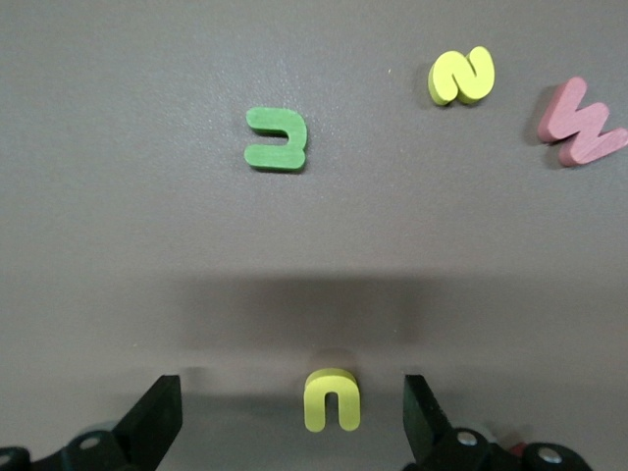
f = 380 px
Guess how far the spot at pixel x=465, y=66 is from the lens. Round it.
approx. 6in
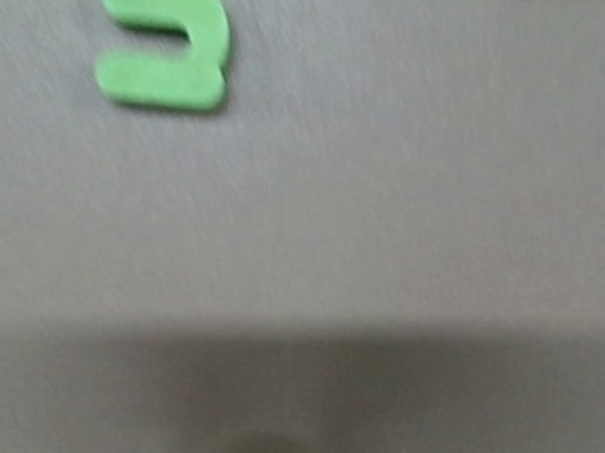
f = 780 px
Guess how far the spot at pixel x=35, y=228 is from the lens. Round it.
approx. 6in
